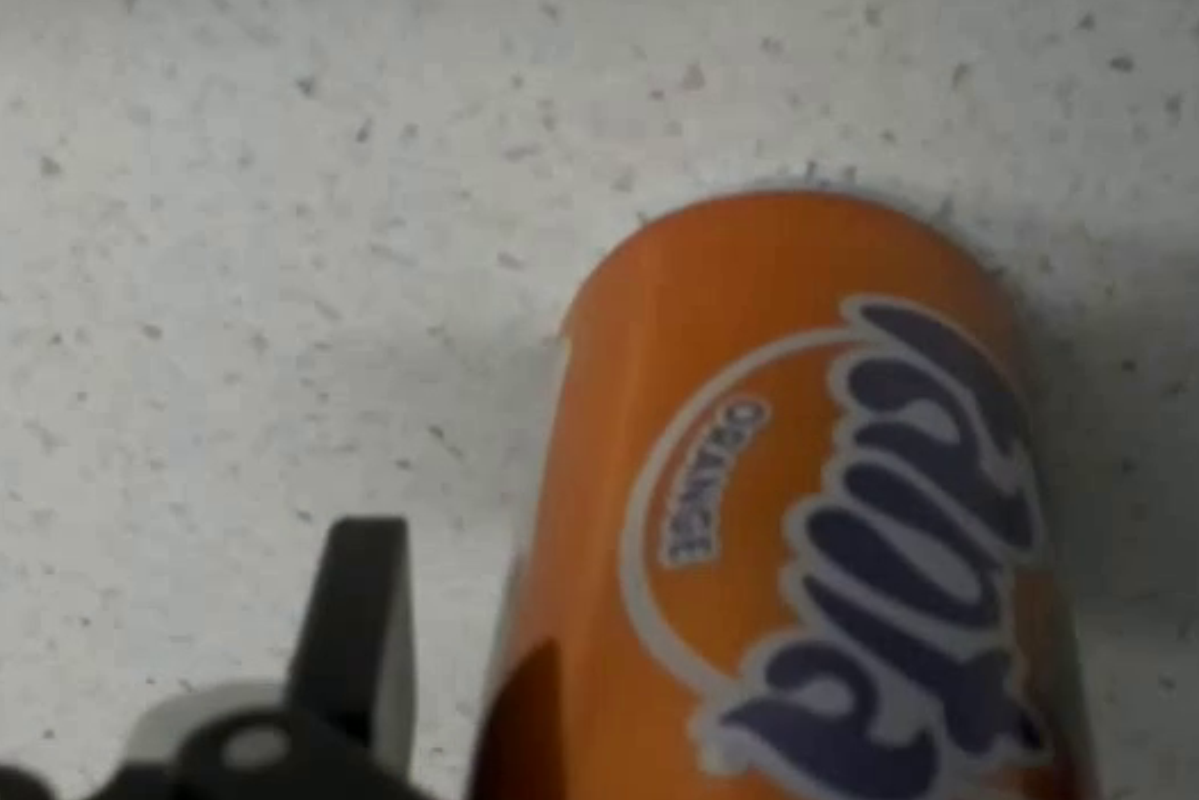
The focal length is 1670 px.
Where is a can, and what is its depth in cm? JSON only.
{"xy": [787, 705], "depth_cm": 13.0}
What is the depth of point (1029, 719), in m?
0.14
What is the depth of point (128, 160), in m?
0.19
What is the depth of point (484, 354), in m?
0.20
